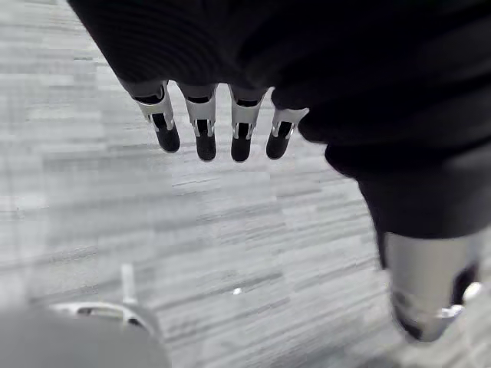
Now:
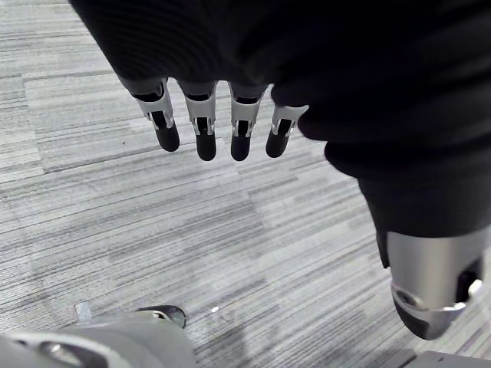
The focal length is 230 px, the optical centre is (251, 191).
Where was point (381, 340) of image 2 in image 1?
[375, 346]
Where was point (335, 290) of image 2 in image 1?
[341, 294]
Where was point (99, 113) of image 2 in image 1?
hidden
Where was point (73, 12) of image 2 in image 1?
hidden
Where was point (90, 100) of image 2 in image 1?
hidden
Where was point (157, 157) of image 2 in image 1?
hidden
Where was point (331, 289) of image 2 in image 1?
[338, 293]
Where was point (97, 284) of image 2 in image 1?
[141, 252]
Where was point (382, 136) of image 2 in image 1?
on the gripper
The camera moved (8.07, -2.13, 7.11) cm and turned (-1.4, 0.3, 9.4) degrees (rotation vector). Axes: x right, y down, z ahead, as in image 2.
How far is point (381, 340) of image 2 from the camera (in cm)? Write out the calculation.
Match in image 1: (375, 346)
Lens distortion: small
Without the rotation = (375, 346) rotated by (1.4, -0.3, -9.4) degrees = (394, 316)
Parallax in y = 316 - 340 = -24 px
Pixels from centre = 316 - 191 = 125 px
Depth = (focal length * move down - pixels from centre * move ahead) / parallax = (230 * (-2.13) - 125 * 7.11) / (-24) = (-489.9 - 888.75) / (-24) = -1378.65 / (-24) = 57.4 cm
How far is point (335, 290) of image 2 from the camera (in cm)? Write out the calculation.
Match in image 1: (341, 294)
Lens distortion: small
Without the rotation = (341, 294) rotated by (1.4, -0.3, -9.4) degrees = (354, 271)
Parallax in x = 354 - 335 = 19 px
Pixels from centre = 354 - 251 = 103 px
Depth = (focal length * move right - pixels from centre * move ahead) / parallax = (230 * 8.07 - 103 * 7.11) / 19 = (1856.1 - 732.33) / 19 = 1123.77 / 19 = 59.1 cm
